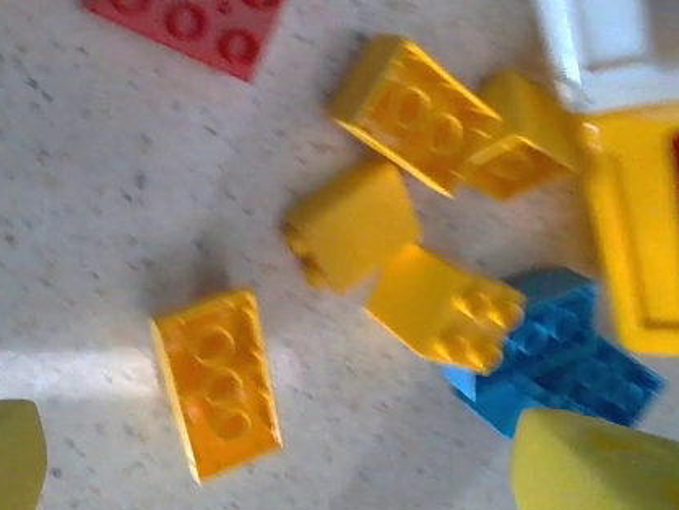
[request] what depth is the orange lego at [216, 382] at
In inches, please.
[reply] around 8.0 in
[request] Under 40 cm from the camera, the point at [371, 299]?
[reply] yep
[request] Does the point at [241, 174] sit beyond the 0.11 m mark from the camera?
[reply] yep
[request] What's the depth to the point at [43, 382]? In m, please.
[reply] around 0.196 m
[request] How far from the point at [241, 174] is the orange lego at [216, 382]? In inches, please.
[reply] around 2.6 in
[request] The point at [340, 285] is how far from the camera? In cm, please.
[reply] around 21.9 cm
